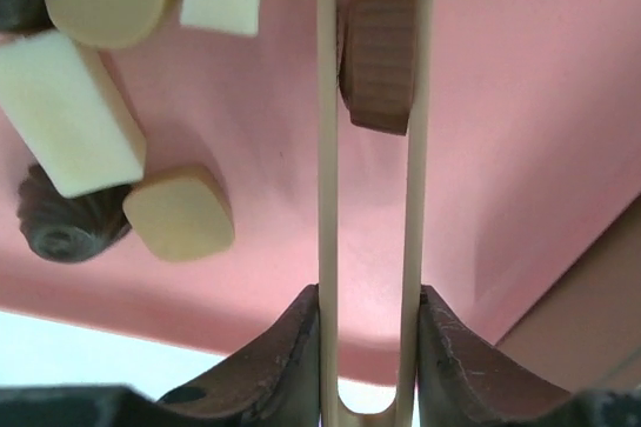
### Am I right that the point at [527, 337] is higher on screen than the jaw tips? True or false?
False.

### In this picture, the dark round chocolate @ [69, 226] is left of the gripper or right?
left

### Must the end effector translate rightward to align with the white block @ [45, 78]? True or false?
False.

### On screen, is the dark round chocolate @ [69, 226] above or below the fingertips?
Above.

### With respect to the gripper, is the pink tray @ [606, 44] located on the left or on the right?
right

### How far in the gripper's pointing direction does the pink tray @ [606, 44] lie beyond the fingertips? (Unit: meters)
0.048

